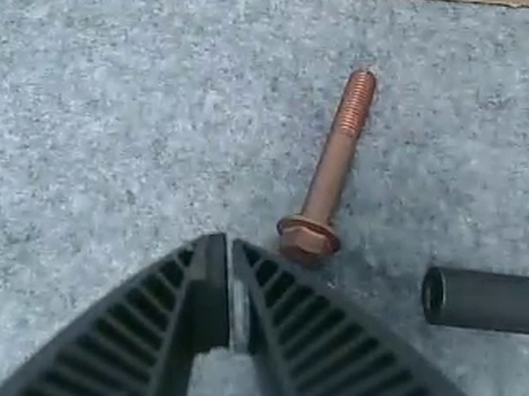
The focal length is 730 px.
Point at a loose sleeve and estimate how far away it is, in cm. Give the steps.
Location: (484, 301)
Edge pixels: (480, 330), (487, 272)
Size in the image = √((487 - 480)² + (330 - 272)²) = 58 px
True size ≈ 1.8 cm
Distance from the camera = focal length · true size / size in the image = 730 · 1.8 / 58 = 22.7 cm
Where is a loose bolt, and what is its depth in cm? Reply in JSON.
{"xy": [335, 167], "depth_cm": 23.9}
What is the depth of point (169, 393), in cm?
10.1
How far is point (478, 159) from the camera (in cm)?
26.1
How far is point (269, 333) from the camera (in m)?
0.10
